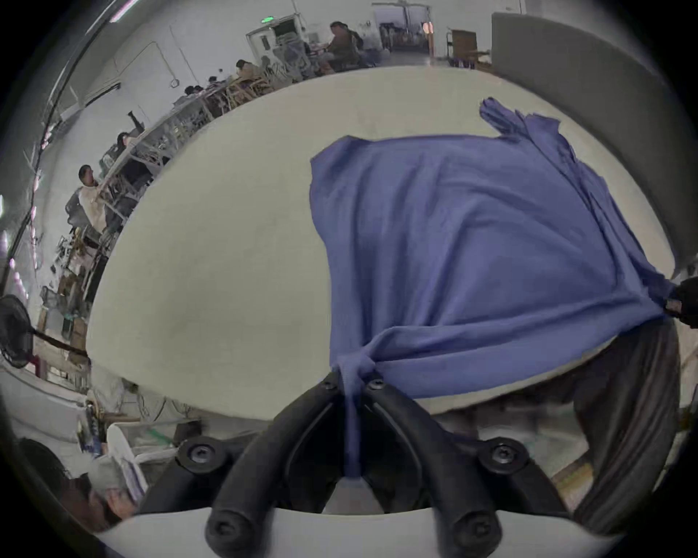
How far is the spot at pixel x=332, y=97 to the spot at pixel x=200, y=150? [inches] Around 21.8 in, point to point.
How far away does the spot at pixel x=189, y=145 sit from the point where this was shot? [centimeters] The depth is 71.9 cm.
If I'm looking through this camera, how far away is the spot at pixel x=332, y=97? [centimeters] The spot at pixel x=332, y=97 sits about 51.3 cm away.
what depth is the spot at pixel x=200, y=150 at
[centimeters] Looks like 58.4 cm.
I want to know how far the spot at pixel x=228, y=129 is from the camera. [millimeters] 607 mm from the camera.
